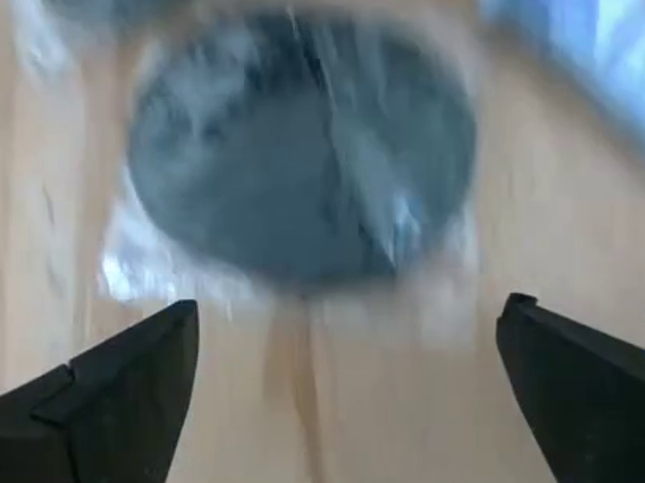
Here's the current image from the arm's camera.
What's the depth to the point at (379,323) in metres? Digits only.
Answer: 0.127
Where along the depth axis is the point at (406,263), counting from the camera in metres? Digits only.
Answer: 0.128
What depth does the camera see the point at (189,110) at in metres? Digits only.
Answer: 0.143
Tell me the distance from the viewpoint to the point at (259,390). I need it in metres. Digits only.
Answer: 0.129
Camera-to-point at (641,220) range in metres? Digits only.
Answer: 0.121
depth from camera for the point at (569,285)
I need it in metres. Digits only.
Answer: 0.122
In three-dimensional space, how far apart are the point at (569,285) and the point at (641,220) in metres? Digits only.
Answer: 0.022
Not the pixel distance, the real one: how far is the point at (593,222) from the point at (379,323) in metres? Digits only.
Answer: 0.055
